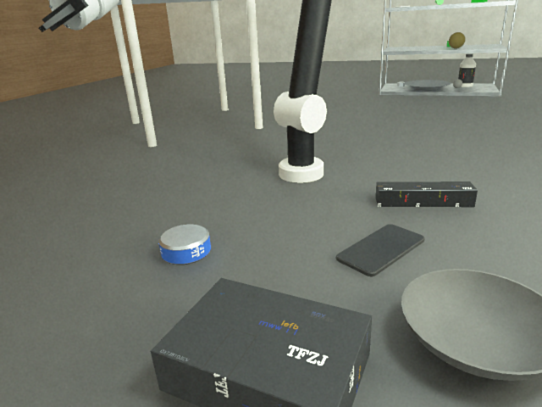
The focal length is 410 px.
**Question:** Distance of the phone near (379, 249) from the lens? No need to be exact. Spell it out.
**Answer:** sixty-six centimetres

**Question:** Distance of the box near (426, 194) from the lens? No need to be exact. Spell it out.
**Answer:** eighty centimetres

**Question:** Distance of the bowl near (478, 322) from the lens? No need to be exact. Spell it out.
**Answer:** fifty-one centimetres

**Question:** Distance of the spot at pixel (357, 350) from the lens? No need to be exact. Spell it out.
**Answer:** forty centimetres

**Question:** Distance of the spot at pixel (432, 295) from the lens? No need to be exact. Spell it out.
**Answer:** fifty-three centimetres

